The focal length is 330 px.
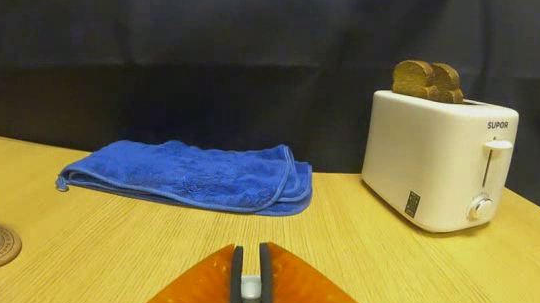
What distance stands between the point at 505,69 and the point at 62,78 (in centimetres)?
84.5

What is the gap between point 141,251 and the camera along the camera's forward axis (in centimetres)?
28.3

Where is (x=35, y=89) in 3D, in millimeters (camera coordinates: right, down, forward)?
(-443, -117, 470)

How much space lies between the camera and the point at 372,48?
481 mm

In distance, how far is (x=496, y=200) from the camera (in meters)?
0.307

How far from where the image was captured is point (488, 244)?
292 millimetres

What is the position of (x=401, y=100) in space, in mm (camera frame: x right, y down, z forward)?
(170, -69, 380)

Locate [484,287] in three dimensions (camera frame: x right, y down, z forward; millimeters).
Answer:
(201, 153, 222)

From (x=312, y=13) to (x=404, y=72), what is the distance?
7.10 inches

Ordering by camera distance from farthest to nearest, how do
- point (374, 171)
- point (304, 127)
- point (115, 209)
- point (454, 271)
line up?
point (304, 127) > point (374, 171) > point (115, 209) > point (454, 271)

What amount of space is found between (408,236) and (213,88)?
1.213 ft

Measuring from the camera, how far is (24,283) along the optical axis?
0.621 ft

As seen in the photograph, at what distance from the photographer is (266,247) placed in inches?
5.79

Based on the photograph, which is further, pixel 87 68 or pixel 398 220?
pixel 87 68

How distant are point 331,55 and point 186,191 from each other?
0.320 m

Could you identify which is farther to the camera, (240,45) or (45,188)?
(240,45)

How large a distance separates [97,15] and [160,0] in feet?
0.383

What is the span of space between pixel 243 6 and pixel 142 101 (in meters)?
0.242

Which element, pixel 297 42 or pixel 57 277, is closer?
pixel 57 277

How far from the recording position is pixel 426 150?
32.3 cm

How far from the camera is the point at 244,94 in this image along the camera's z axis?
49.1 cm

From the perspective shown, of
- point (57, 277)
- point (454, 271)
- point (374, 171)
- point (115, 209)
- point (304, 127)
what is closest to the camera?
point (57, 277)

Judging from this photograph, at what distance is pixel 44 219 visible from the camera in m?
0.298
